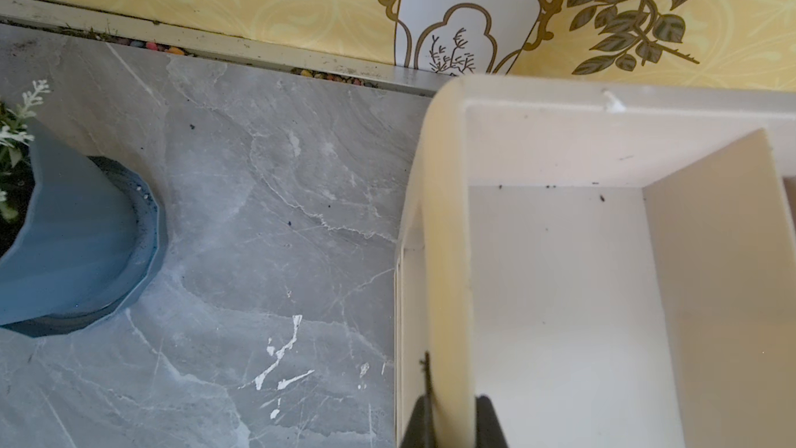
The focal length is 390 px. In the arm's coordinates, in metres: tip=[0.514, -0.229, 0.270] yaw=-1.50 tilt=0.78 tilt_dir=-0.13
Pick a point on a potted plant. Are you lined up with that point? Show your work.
Potted plant: pixel (28, 230)
Spot straight below the gripper: (447, 418)
Offset right in the image ≈ -0.199 m
Offset up in the image ≈ 0.066 m
Image right, in the arm's axes = (cos(yaw), sin(yaw)) = (cos(-1.50), sin(-1.50)) = (0.071, -0.997)
Image up, in the arm's axes = (-sin(yaw), cos(yaw)) = (0.997, 0.071)
Move = offset right × image right + offset up × image up = -0.199 × (0.071, -0.997) + 0.066 × (0.997, 0.071) = (0.052, 0.203) m
Target = tip + move = (0.514, -0.229) + (0.052, 0.203) = (0.566, -0.026) m
Length of the move = √(0.052² + 0.203²) = 0.210 m
Lined up (within 0.02 m)? 0.210 ≥ 0.02, so no
